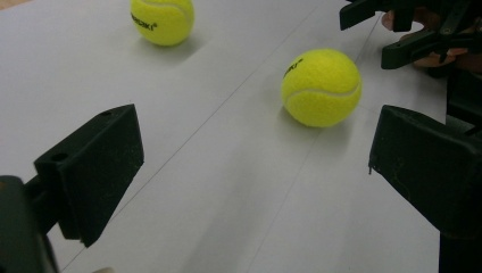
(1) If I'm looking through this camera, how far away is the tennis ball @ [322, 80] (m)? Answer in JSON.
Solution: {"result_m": 0.186}
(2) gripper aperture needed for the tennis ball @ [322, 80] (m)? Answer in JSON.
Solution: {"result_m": 0.063}
